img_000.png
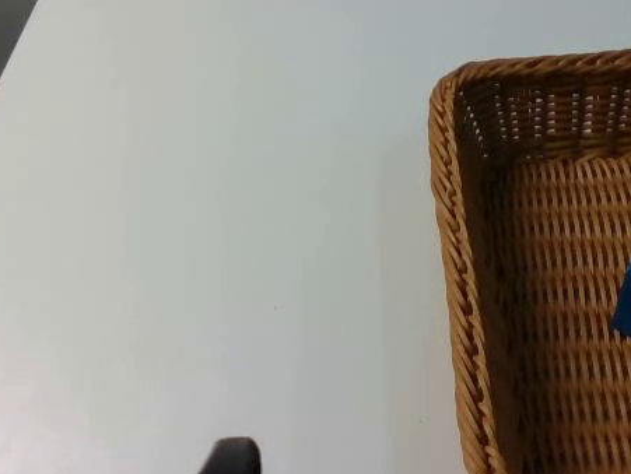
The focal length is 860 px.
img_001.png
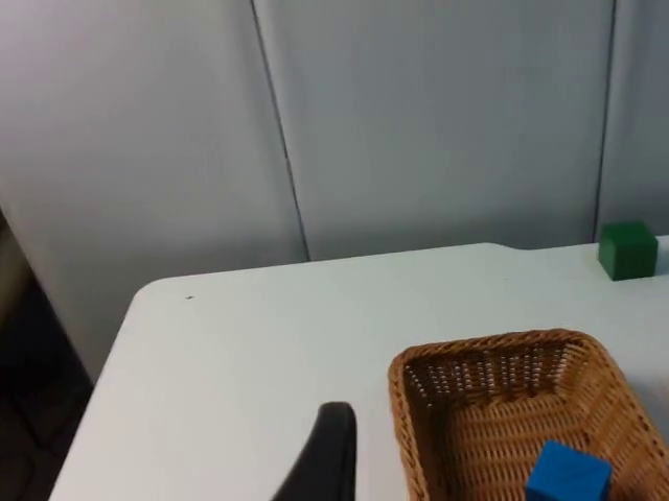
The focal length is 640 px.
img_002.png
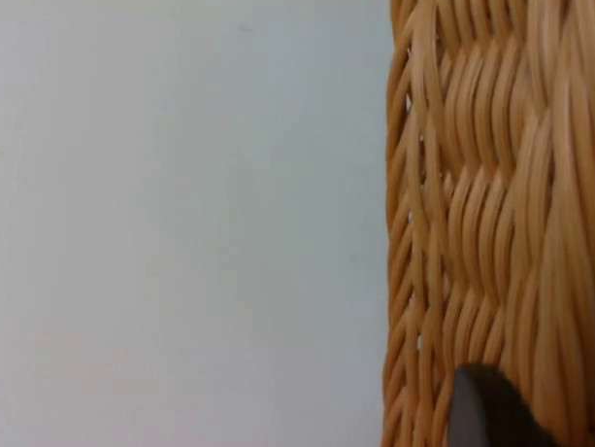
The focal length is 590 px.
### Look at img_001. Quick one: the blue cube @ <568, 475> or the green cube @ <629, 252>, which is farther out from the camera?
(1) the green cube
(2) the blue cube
1

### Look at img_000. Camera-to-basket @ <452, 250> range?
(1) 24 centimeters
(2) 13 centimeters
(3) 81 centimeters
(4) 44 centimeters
4

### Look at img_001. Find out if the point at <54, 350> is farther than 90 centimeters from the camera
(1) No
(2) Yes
2

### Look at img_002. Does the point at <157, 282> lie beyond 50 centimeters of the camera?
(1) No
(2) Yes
1

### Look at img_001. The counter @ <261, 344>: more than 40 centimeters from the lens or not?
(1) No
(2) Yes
2

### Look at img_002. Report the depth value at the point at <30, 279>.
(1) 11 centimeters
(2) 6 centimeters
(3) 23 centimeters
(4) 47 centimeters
3

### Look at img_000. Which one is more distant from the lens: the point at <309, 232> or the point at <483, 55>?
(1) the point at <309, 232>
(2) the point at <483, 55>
2

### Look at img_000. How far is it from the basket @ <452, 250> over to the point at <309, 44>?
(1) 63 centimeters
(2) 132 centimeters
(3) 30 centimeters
3

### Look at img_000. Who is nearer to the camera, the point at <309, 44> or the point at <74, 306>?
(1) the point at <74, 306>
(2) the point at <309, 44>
1

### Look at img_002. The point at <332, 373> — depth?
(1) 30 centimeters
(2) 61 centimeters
1

